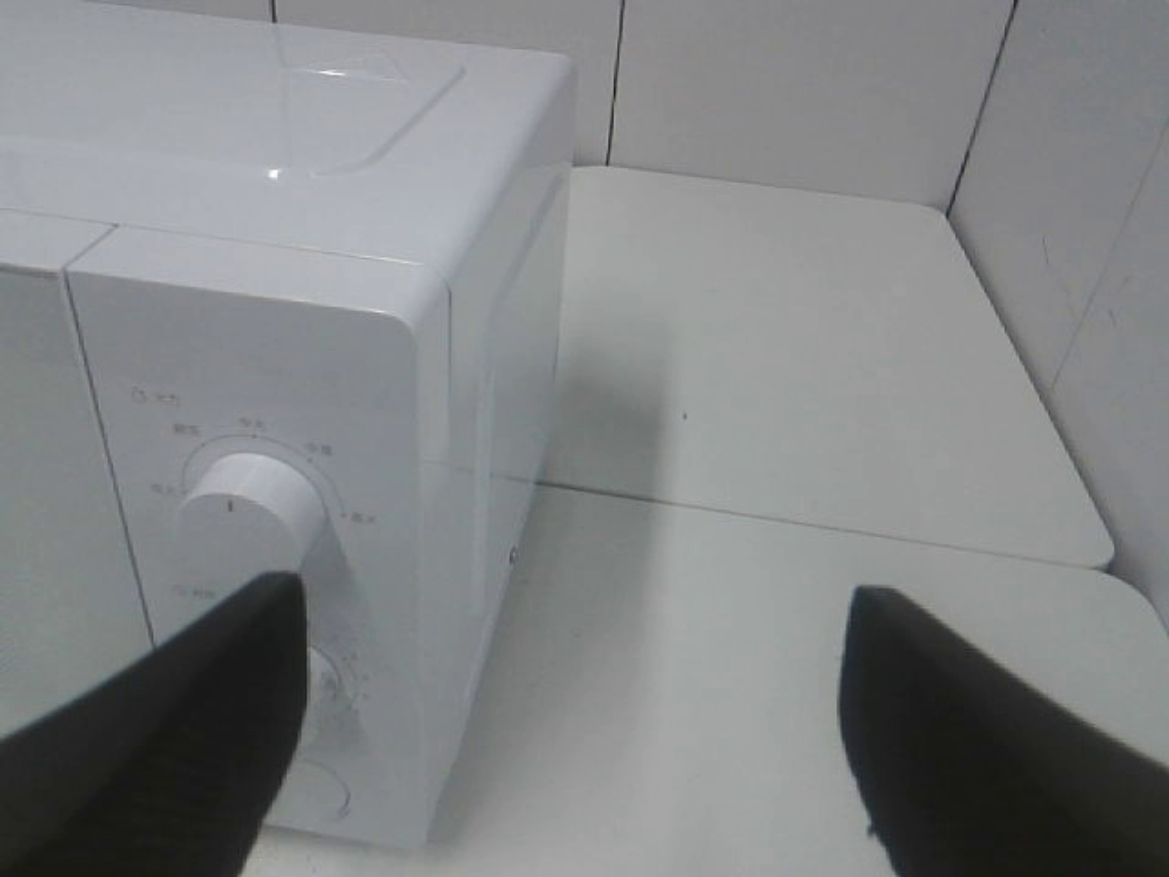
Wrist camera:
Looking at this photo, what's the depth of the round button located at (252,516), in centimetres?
Approximately 24.4 cm.
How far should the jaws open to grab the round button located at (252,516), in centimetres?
Probably around 3.5 cm.
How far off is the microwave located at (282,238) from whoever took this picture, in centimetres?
It's about 25.0 cm away.
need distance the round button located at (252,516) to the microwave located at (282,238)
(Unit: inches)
It comes to 3.0 in.
